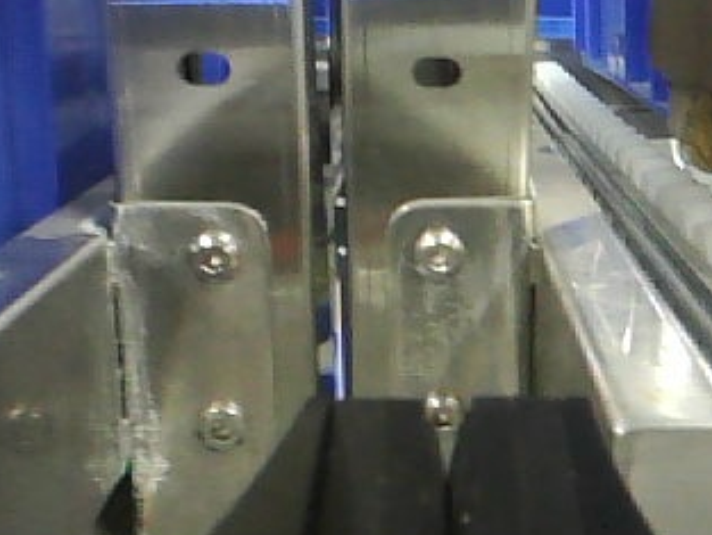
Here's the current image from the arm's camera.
how far away is the point at x=690, y=99 from the camera in this shot
Answer in cm. Just the number.
46.0
Give the 3D distance separating the point at x=592, y=506 and the point at x=660, y=26. Answer in cm. Just the number.
49.8
What depth would a depth sensor at the camera report for the point at x=704, y=262, in cm? Just the number.
44.6
